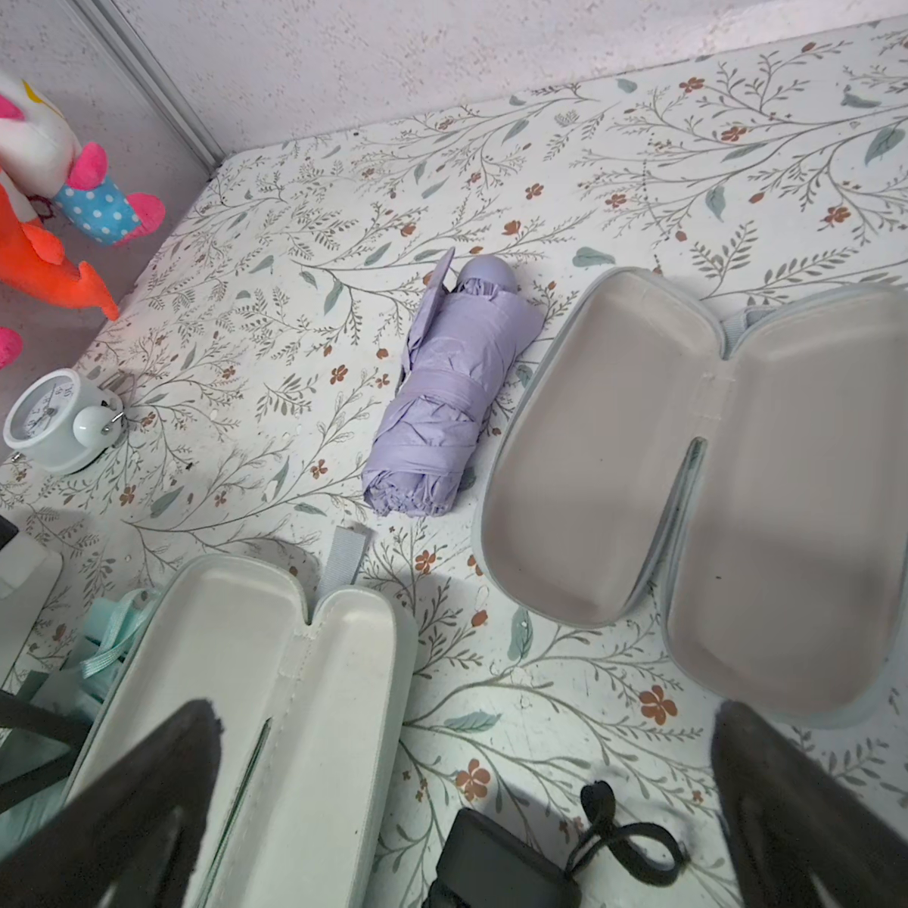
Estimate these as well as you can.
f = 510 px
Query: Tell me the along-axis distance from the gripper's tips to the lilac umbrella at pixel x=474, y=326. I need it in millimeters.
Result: 243
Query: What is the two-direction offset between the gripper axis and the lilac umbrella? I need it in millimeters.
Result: 3 to the right, 10 up
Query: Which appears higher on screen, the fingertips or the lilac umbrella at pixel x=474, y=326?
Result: the lilac umbrella at pixel x=474, y=326
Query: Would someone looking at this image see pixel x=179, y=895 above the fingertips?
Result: no
